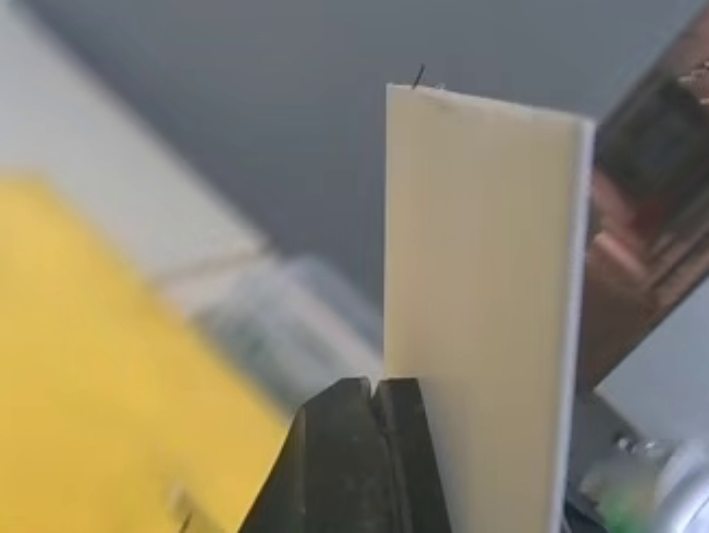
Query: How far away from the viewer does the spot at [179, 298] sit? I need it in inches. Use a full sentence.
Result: The camera sees the spot at [179, 298] at a depth of 21.8 in.
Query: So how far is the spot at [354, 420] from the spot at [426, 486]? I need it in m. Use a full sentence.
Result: The actual distance between the spot at [354, 420] and the spot at [426, 486] is close to 0.011 m.
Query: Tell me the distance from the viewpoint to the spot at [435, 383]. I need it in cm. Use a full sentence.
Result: The spot at [435, 383] has a depth from the camera of 7.3 cm.
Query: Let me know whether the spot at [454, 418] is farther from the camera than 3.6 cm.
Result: Yes.
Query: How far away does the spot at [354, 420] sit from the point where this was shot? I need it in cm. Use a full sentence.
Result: The camera is separated from the spot at [354, 420] by 7.5 cm.
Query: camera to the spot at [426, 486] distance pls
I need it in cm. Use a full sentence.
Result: The spot at [426, 486] has a depth from the camera of 6.7 cm.
